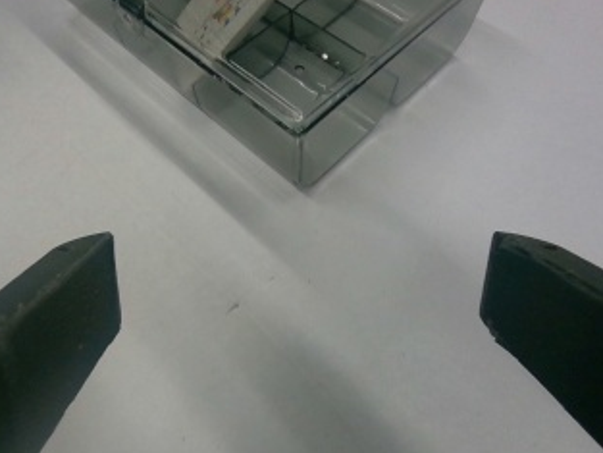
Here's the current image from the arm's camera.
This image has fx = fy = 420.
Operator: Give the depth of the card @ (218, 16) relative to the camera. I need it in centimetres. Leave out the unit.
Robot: 18.5
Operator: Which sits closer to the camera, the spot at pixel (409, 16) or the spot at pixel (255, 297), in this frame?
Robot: spot at pixel (255, 297)
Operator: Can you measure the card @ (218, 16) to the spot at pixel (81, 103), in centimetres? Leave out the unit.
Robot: 8.3
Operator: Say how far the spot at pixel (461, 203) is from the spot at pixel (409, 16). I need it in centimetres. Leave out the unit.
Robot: 11.3
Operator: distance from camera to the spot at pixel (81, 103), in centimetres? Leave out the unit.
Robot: 20.2
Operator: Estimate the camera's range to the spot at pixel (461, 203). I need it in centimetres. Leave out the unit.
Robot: 18.1
